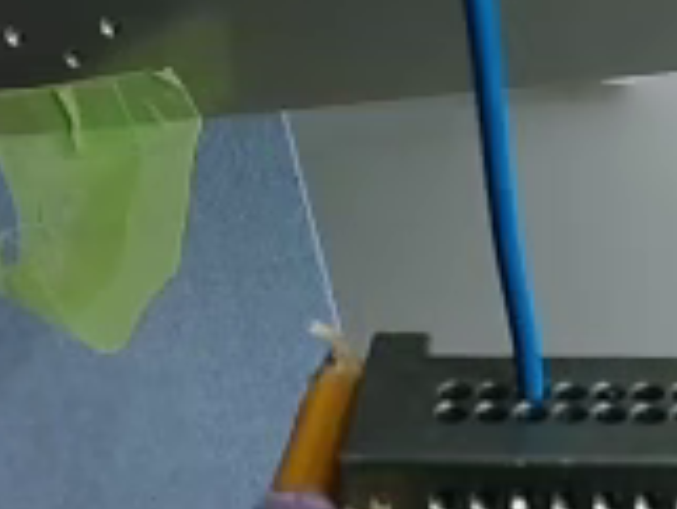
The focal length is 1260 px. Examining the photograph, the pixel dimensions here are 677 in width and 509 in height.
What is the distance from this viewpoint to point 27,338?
55.7cm

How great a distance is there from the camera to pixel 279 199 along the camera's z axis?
52.3 centimetres

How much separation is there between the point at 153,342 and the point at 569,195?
207 millimetres

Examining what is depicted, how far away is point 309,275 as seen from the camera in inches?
21.27

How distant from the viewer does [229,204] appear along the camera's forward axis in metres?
0.52

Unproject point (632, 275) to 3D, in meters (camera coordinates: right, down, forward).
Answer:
(0.149, 0.011, 0.631)

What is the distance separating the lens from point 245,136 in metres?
0.51

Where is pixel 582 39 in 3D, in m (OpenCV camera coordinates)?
(0.074, -0.066, 0.381)

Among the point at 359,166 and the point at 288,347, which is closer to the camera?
the point at 288,347

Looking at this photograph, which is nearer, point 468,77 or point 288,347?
point 468,77

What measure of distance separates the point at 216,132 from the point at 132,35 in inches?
4.25

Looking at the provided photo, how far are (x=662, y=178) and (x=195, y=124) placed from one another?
26.0 centimetres

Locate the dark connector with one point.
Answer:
(573, 473)

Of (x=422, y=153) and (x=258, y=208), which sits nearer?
(x=258, y=208)

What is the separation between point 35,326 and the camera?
0.55 metres

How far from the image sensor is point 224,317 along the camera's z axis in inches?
21.57

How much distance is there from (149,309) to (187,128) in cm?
14.0

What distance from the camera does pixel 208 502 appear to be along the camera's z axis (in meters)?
0.59
